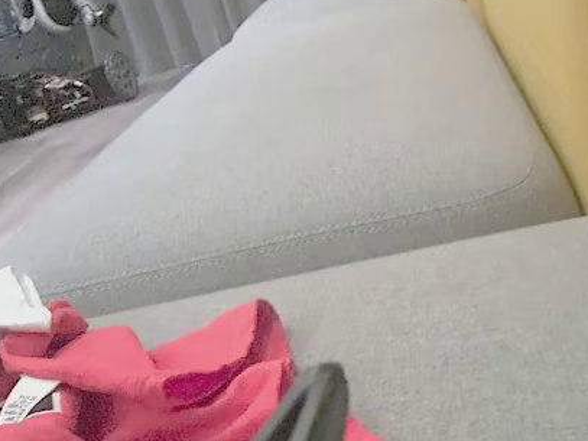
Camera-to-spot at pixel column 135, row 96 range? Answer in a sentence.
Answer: The camera is 3489 millimetres from the spot at pixel column 135, row 96.
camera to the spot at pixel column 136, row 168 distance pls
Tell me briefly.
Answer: Approximately 818 millimetres.
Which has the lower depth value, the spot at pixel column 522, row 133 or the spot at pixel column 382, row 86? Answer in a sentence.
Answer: The closer one is the spot at pixel column 522, row 133.
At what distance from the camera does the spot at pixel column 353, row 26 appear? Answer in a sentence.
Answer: The depth is 1291 millimetres.
